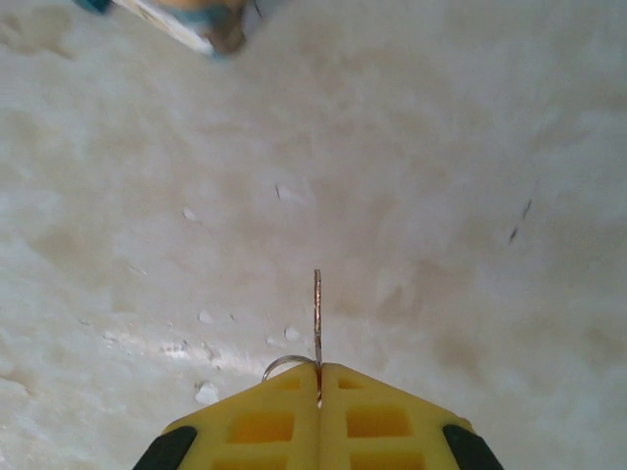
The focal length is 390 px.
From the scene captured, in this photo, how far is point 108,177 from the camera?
0.674ft

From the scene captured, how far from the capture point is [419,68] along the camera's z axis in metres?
0.19

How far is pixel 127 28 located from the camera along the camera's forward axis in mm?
201

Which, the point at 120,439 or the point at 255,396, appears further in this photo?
the point at 120,439

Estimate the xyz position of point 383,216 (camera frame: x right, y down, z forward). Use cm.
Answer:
(3.5, -1.1, 19.3)

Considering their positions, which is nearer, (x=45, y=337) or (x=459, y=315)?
(x=459, y=315)

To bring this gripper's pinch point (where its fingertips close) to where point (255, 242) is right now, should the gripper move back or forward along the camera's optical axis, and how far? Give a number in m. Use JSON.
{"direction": "forward", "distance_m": 0.106}

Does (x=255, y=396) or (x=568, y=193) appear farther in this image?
(x=568, y=193)

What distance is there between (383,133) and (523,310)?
11.2 cm

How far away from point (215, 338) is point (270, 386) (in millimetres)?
135

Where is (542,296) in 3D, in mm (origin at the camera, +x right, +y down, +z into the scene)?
(112, 28, 188)

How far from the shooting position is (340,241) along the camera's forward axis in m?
0.20

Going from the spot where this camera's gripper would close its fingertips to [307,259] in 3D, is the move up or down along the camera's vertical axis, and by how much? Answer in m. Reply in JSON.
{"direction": "up", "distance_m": 0.025}

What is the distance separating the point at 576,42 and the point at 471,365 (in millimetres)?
164

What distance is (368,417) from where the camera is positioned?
0.234ft

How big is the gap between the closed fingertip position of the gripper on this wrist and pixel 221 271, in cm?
12.0

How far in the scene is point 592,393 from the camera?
18.7cm

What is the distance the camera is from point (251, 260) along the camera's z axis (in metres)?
0.20

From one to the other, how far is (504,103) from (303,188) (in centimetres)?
10.6

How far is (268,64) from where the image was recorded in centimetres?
19.5

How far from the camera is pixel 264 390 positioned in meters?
0.08

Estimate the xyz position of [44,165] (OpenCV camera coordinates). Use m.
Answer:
(-0.147, -0.040, 0.209)

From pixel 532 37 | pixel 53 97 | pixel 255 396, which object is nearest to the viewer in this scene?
pixel 255 396

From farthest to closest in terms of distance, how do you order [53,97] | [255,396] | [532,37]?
[53,97], [532,37], [255,396]

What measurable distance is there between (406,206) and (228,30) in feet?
0.39

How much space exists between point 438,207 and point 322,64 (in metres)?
0.09

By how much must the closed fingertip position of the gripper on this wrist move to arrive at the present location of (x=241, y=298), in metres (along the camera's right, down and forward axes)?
(-0.038, -0.004, 0.108)
